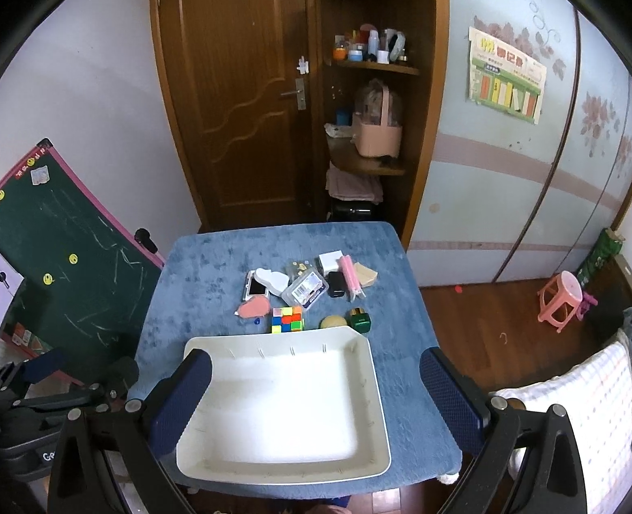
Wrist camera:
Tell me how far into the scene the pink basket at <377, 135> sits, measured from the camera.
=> about 35.1 inches
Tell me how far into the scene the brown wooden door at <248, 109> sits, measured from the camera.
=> about 47.1 inches
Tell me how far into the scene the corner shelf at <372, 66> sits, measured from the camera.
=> about 25.7 inches
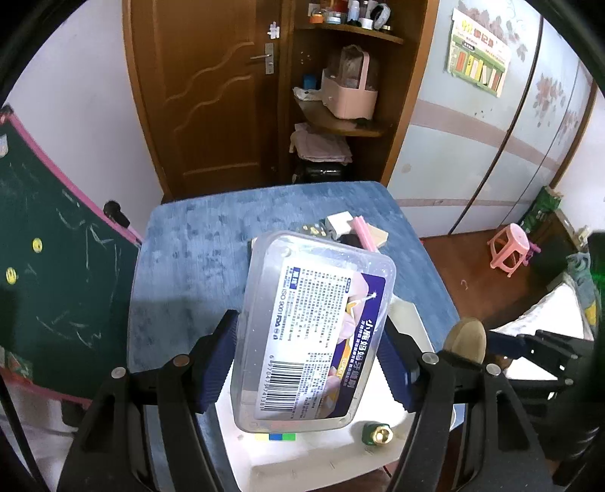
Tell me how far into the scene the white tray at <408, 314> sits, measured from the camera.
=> about 13.3 inches
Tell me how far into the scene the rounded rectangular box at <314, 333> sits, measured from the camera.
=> about 3.3 inches
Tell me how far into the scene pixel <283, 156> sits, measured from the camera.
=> about 55.6 inches
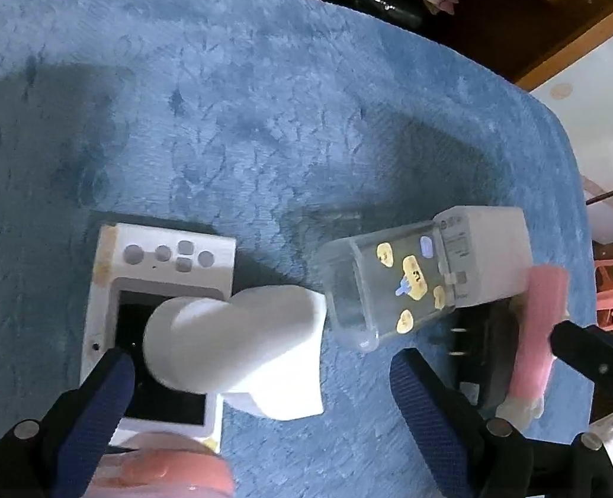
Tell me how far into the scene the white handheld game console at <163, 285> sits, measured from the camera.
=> about 5.1 inches
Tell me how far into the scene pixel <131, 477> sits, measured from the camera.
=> about 3.9 inches
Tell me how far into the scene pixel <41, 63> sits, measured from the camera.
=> about 5.5 inches
